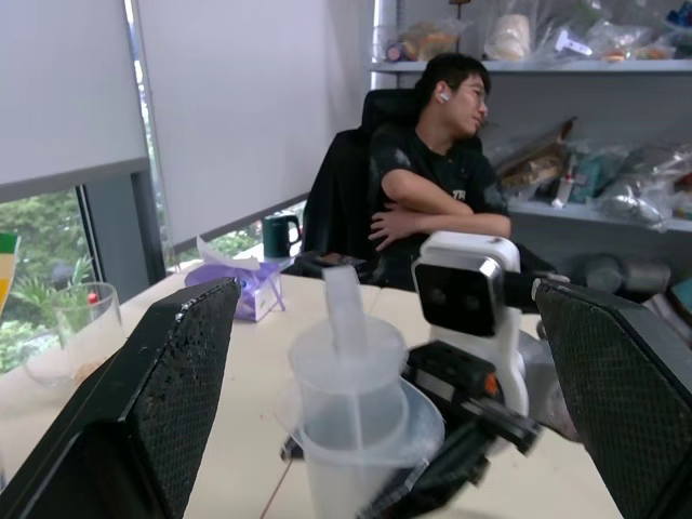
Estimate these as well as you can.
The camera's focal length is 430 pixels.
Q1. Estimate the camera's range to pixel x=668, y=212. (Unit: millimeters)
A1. 1296 millimeters

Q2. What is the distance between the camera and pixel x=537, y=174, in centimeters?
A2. 143.7 centimeters

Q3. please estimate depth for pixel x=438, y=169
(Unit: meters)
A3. 1.130 meters

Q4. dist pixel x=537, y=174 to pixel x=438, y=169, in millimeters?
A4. 511 millimeters

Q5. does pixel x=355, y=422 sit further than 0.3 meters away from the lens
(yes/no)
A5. No

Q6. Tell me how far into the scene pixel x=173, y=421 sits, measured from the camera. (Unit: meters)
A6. 0.068 meters

